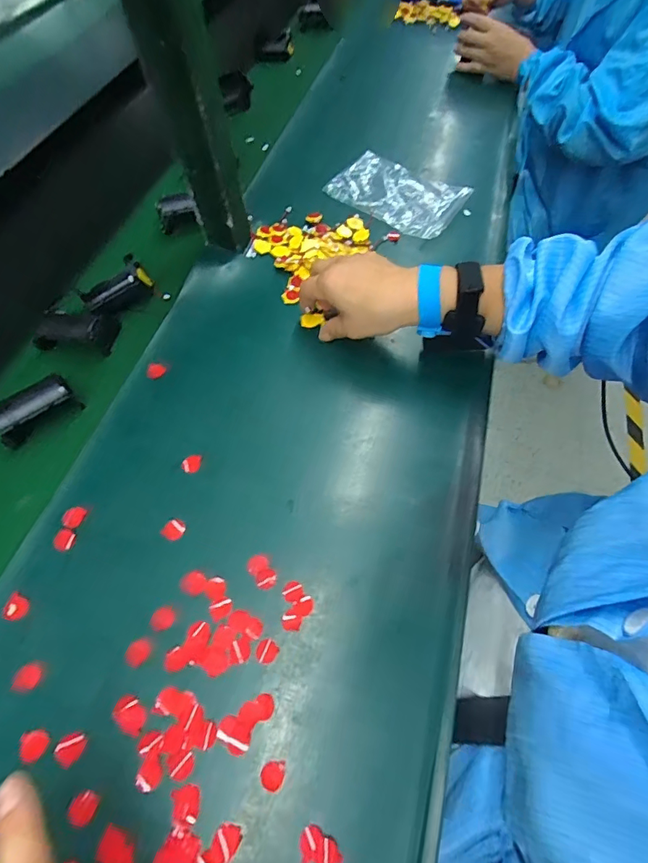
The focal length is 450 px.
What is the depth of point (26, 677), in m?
0.32
